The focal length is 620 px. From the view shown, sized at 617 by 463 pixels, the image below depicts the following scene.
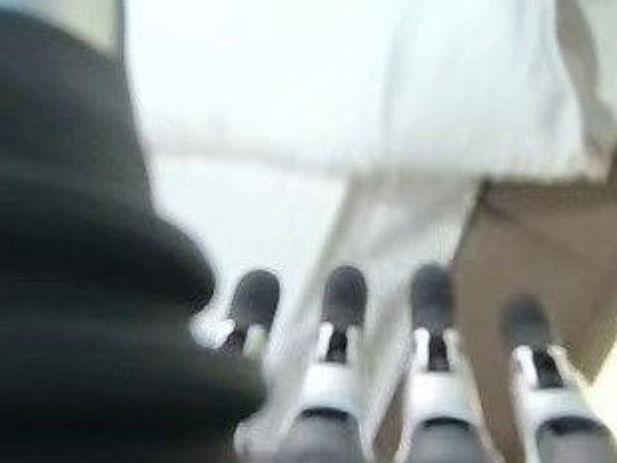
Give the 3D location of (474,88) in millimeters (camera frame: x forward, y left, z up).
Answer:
(483, -132, 114)

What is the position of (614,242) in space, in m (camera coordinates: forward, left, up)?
(0.546, -0.274, -0.010)

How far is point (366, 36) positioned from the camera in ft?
1.73

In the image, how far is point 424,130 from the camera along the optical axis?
0.51 m

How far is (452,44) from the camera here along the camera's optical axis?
1.580 ft

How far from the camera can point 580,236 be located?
22.43 inches

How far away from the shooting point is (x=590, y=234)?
0.56 meters

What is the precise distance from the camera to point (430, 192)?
2.068 feet

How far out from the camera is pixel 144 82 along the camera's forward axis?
0.83 meters

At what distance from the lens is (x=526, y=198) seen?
2.015ft

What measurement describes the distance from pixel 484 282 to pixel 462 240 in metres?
0.05

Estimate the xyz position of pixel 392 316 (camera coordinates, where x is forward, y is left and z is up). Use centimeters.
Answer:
(66.8, -9.0, -9.0)

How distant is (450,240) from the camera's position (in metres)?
0.65
